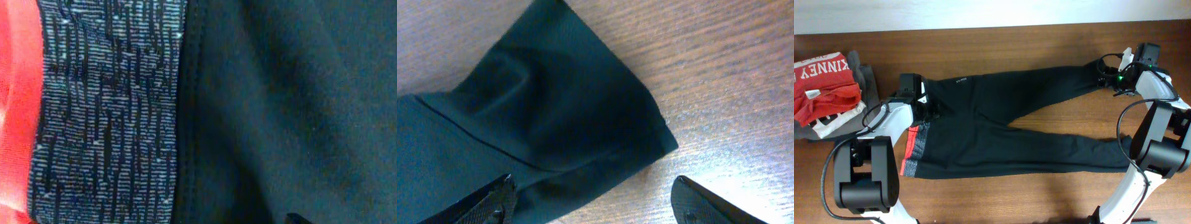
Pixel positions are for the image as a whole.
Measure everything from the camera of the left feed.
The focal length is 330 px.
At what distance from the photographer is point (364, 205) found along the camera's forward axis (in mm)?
122

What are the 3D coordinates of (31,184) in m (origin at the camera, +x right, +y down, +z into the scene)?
(-0.048, 0.021, 0.090)

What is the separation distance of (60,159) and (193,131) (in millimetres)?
41

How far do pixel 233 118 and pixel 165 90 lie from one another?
24 millimetres

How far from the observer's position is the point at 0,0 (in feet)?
0.285

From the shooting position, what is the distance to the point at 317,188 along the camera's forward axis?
0.118 meters

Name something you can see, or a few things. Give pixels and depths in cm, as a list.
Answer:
- heathered grey waistband (115, 85): 9.4 cm

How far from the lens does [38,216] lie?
90 mm

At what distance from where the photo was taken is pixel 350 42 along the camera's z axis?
0.383 ft

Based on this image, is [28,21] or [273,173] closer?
[28,21]

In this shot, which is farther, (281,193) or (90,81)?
(281,193)

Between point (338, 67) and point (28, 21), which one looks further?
point (338, 67)

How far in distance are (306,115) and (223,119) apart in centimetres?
2.9

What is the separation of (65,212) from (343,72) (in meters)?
0.098

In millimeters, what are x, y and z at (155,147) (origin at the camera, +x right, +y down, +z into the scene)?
(-13, 11, 98)

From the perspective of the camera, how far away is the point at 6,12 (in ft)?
0.287

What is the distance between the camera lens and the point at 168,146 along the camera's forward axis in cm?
10.0

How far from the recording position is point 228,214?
0.107 m
